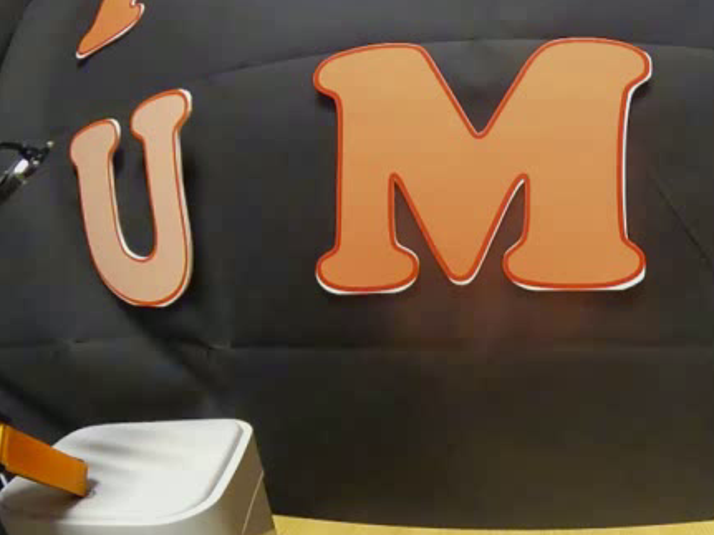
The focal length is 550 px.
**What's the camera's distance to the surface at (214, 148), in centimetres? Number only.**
67.7

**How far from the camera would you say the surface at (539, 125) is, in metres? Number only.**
0.530

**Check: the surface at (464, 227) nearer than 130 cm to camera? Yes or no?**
Yes

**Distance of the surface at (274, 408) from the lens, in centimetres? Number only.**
68.8

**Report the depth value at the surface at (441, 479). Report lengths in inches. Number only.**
24.3

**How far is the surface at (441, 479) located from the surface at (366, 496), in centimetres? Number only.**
11.5

